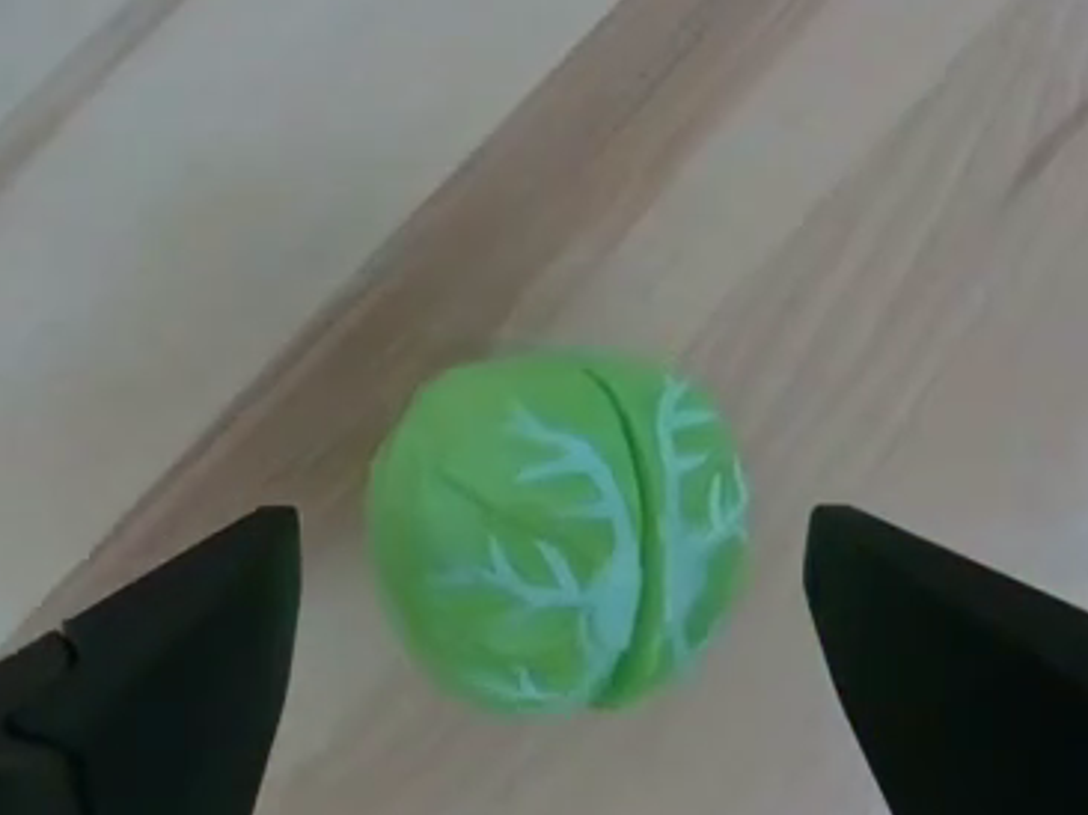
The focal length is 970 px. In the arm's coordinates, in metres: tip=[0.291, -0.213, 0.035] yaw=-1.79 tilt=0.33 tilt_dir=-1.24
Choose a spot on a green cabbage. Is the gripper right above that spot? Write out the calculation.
Green cabbage: at (557, 536)
Spot straight below the gripper: (561, 554)
Gap right in the picture ≈ 0.001 m
Gap up in the picture ≈ 0.002 m
Picture right, in the arm's axes = (cos(yaw), sin(yaw)) = (cos(-1.79), sin(-1.79)) = (-0.217, -0.976)
Picture up, in the arm's axes = (-sin(yaw), cos(yaw)) = (0.976, -0.217)
Move = gap right × picture right + gap up × picture up = 0.001 × (-0.217, -0.976) + 0.002 × (0.976, -0.217) = (0.002, -0.001) m
Target = tip + move = (0.291, -0.213) + (0.002, -0.001) = (0.293, -0.214) m
Distance to move = √(0.002² + (-0.001)²) = 0.002 m
Lined up (within 0.02 m)? 0.002 < 0.02, so yes
